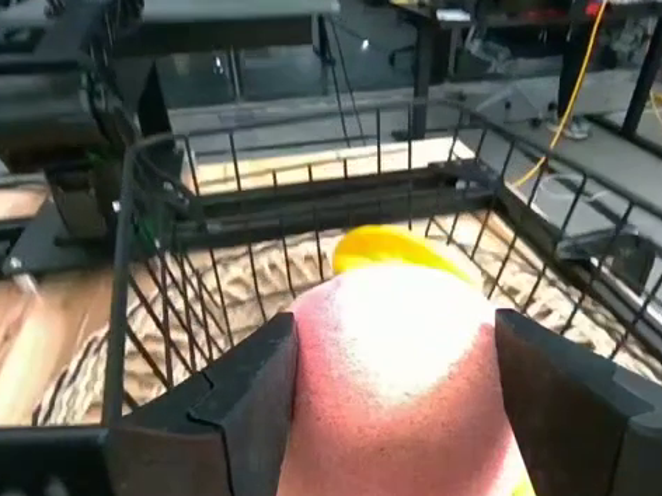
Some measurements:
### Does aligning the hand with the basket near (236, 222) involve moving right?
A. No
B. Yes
A.

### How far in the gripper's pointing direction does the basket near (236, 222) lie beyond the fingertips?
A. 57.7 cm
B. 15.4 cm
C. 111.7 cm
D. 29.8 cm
D.

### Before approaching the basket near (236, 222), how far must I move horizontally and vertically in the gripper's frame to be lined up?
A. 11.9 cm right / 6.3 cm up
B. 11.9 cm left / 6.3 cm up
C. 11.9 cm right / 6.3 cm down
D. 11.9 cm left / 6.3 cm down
D.

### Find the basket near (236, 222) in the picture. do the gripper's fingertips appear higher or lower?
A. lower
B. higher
A.

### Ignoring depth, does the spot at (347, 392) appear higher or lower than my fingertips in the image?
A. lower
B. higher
A.

